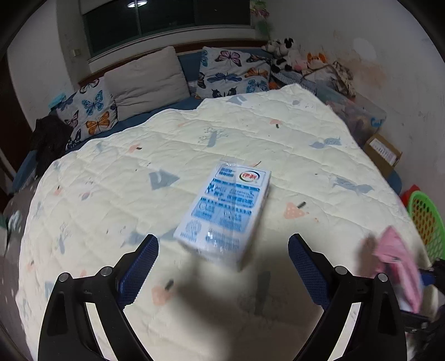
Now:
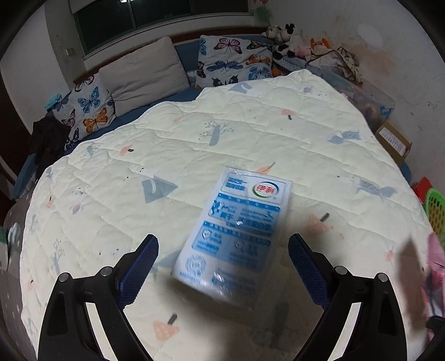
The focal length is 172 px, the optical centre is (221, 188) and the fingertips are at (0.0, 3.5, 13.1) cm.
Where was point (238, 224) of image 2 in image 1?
[227, 199]
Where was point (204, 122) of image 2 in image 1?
[203, 128]
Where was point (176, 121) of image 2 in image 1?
[179, 126]
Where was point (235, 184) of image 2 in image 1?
[226, 173]
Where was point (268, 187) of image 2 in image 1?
[251, 174]
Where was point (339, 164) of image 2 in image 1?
[318, 164]
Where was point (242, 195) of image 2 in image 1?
[231, 180]
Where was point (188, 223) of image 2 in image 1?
[187, 205]
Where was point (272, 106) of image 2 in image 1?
[263, 116]
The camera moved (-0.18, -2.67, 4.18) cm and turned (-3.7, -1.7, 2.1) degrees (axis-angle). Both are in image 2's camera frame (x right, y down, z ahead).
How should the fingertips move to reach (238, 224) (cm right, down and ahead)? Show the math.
Match in image 1: (227, 199)
Lens distortion: small
Without the rotation = (227, 199) rotated by (3.7, 1.7, -2.1) degrees = (232, 188)
Parallax in y = 188 − 224 = -36 px
Pixels from centre = 188 − 188 = 0 px
Depth = (focal length × move down − pixels from centre × move ahead) ÷ parallax = (172 × (-2.67) − 0 × 4.18) ÷ (-36) = (-459.24 − 0) ÷ (-36) = -459.24 ÷ (-36) = 12.8 cm
Right of the camera = (x − centre x) × depth ÷ focal length = (238 − 221) × 12.8 ÷ 172 = 1.3 cm
Down from the camera = (y − centre y) × depth ÷ focal length = (224 − 188) × 12.8 ÷ 172 = 2.7 cm
From the fingertips = (right, down, depth) − fingertips = (1.3, 2.7, 12.8) − (0.0, 3.5, 13.1) = (1.3, -0.8, -0.3) cm
Would closing now pinch that exact spot? yes
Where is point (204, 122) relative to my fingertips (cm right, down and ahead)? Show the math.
Match in image 1: (203, 128)
Lens distortion: small
Without the rotation = (203, 128) rotated by (3.7, 1.7, -2.1) degrees = (205, 116)
Parallax in y = 116 − 122 = -6 px, too small to triangulate
Depth by eye ≈ 26.8 cm
Right of the camera ≈ -3.0 cm
Down from the camera ≈ -11.0 cm
From the fingertips = (right, down, depth) − fingertips = (-3.0, -11.0, 26.8) − (0.0, 3.5, 13.1) = (-3.0, -14.5, 13.7) cm
Would closing now pinch that exact spot? no
